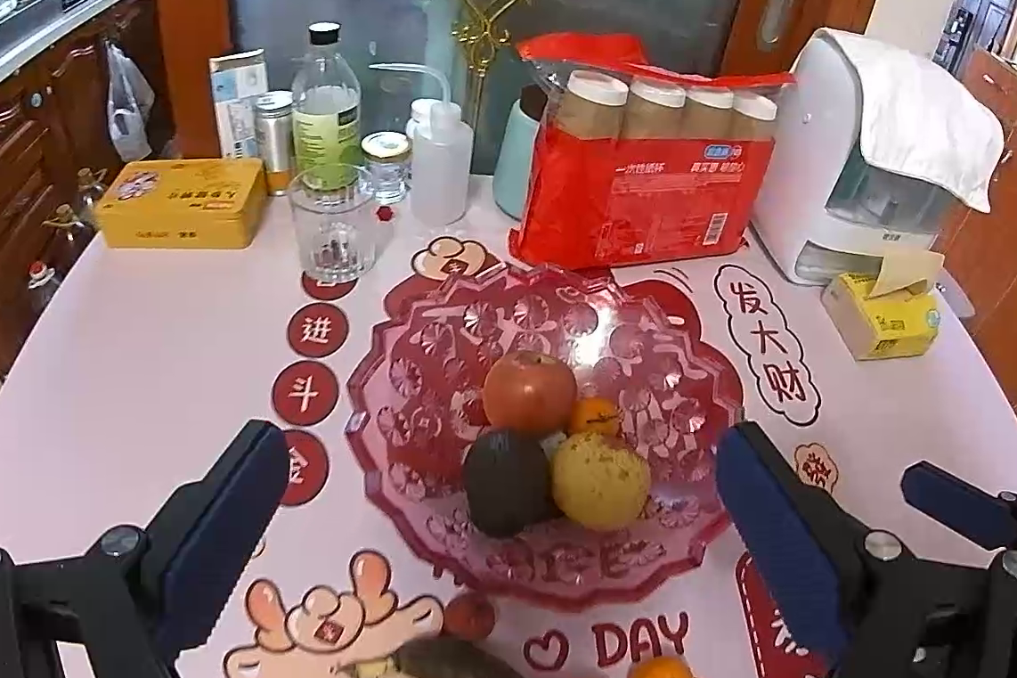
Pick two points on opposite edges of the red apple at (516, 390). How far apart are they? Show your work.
True size: about 6.8 cm
Opposite edges: (483, 382), (574, 404)
Apparent size = sqrt((574 - 483)^2 + (404 - 382)^2) = 94 px
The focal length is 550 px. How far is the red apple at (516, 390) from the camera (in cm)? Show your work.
Distance = focal length * true size / apparent size = 550 * 6.8 / 94 = 39.8 cm
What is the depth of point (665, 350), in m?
0.426
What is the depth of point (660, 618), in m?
0.311
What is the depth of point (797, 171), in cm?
54.7
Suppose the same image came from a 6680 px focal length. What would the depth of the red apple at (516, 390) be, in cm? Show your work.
Distance = focal length * true size / apparent size = 6680 * 6.8 / 94 = 483.2 cm
